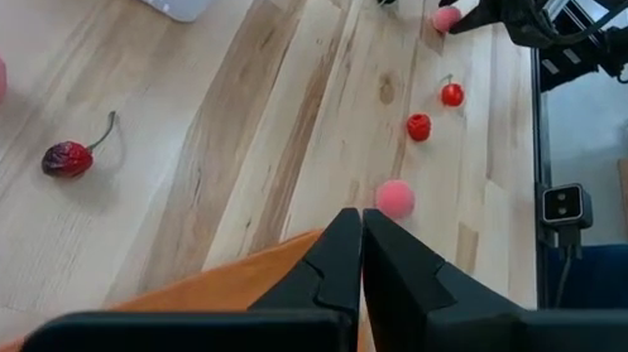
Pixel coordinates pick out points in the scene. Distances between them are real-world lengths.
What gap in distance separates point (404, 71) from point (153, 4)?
0.25 meters

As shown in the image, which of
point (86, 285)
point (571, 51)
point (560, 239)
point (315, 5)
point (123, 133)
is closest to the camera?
point (86, 285)

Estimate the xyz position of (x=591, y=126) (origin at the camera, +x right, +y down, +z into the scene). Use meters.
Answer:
(2.068, -0.366, 2.931)

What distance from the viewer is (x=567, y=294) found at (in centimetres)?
46.7

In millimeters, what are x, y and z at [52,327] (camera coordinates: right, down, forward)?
(-22, 13, 35)

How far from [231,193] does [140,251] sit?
6.7 centimetres

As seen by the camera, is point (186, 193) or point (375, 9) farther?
point (375, 9)

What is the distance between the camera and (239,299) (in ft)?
0.83

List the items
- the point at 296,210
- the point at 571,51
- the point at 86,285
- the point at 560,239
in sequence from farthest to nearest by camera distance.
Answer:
the point at 571,51 > the point at 560,239 > the point at 296,210 > the point at 86,285

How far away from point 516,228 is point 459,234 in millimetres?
102

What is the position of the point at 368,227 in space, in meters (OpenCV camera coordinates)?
(0.012, 0.012, 0.092)

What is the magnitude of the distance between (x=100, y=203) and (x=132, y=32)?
4.58 inches

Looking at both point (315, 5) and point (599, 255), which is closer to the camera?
point (315, 5)

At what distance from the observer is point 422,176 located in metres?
0.39

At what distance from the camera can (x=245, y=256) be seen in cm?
27.1

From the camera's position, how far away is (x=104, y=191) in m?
0.24

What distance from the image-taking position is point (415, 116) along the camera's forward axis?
39.1cm

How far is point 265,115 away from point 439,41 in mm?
272

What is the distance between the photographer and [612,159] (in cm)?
297.0

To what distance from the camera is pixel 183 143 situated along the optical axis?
0.883ft

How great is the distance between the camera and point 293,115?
0.33 meters

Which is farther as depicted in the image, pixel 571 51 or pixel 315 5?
pixel 571 51

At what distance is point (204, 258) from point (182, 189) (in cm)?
4.5
